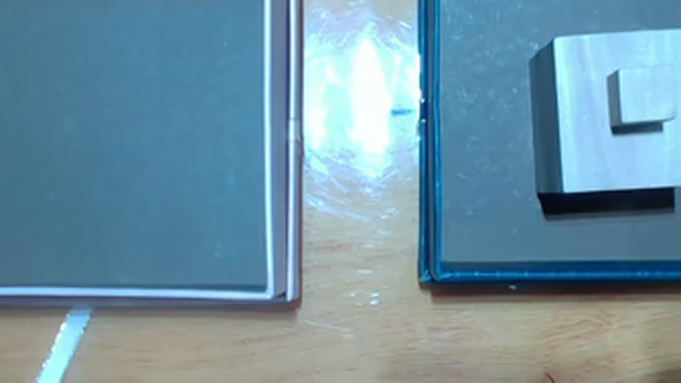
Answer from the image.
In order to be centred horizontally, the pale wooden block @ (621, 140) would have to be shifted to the left.
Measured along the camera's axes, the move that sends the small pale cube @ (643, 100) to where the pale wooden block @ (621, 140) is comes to 0.3 cm to the left, 1.3 cm down and 1.9 cm forward.
